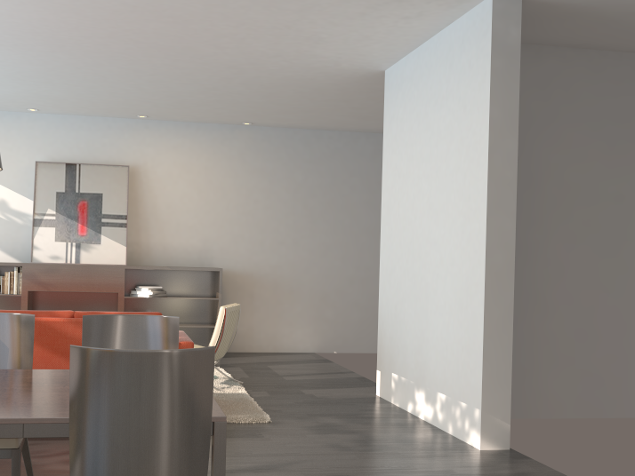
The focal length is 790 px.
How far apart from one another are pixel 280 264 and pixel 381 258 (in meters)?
3.53

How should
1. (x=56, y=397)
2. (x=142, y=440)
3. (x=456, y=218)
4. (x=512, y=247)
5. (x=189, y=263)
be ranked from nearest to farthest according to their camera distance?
(x=142, y=440) < (x=56, y=397) < (x=512, y=247) < (x=456, y=218) < (x=189, y=263)

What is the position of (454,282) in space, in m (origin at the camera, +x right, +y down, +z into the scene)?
(1.03, 0.34, 5.99)

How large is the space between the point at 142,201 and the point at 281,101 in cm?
257

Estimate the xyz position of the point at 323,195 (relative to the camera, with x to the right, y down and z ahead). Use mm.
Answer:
(77, -594, 11179)

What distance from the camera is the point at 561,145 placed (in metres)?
6.85

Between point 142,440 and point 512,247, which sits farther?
point 512,247

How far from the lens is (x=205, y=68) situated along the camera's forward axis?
25.5 feet

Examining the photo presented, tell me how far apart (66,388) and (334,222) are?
820cm

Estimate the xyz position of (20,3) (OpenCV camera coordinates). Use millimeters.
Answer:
(-2235, -1763, 5848)

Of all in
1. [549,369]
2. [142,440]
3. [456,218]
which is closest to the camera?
[142,440]

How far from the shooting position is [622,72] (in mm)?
7003

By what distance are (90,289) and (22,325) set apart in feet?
20.0

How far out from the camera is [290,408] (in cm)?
673

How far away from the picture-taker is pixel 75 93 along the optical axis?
9.01m

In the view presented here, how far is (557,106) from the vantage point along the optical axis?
22.5ft

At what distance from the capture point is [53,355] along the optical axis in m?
5.67

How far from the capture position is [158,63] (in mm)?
7575

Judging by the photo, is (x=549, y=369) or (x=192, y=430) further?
(x=549, y=369)

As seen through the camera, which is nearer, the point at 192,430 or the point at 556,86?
the point at 192,430

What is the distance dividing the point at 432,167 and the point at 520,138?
846 mm

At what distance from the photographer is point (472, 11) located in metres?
5.88

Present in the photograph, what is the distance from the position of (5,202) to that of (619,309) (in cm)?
747
